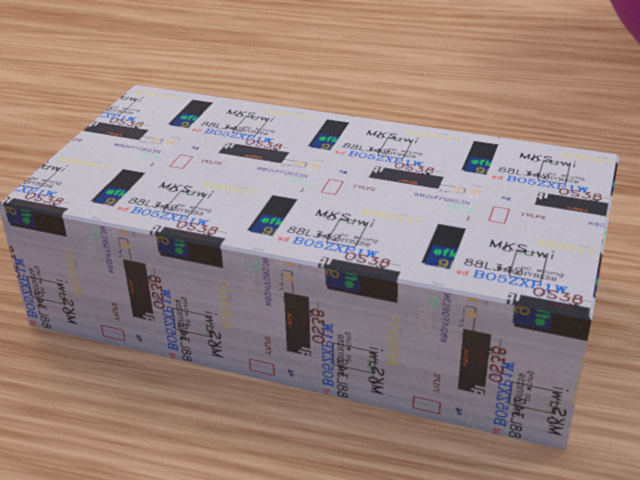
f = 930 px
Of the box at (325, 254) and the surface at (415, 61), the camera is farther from the surface at (415, 61).
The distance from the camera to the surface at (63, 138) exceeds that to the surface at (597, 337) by 11.7 cm.
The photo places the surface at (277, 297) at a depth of 26.6 cm.
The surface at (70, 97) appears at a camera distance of 45.2 cm.
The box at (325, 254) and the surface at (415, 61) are 24.6 cm apart.
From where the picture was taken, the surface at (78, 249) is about 28.2 cm away.
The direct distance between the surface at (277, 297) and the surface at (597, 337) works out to 11.0 cm.
